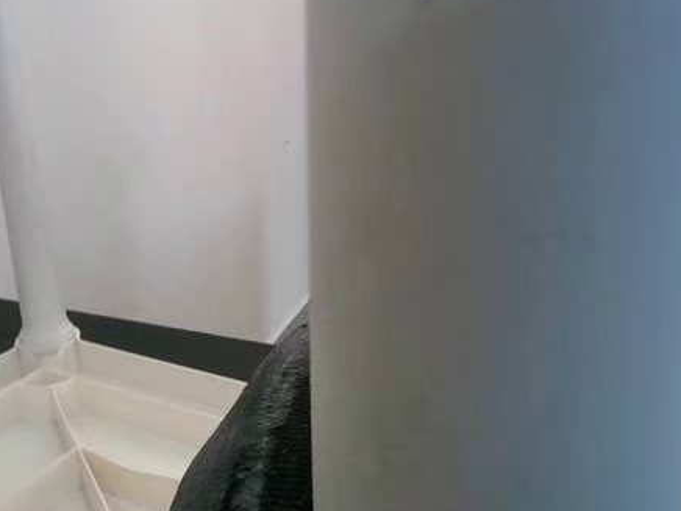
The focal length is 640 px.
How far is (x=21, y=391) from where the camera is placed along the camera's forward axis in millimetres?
527

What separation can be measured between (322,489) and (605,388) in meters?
0.029

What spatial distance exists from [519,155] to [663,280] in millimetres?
18

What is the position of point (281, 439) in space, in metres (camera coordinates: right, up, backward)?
(-0.006, -0.019, -0.067)

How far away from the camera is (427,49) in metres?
0.053

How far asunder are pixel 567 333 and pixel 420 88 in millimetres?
25

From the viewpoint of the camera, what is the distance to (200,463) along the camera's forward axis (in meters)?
0.067

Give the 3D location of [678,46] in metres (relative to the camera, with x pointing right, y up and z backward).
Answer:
(0.027, 0.017, -0.049)

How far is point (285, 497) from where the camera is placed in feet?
0.207

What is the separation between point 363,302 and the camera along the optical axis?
0.062m

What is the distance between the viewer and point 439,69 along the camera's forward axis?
0.053 m

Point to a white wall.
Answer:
(160,96)

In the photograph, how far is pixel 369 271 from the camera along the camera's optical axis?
6.1 centimetres

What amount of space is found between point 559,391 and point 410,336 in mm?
15

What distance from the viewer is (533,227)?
53 mm
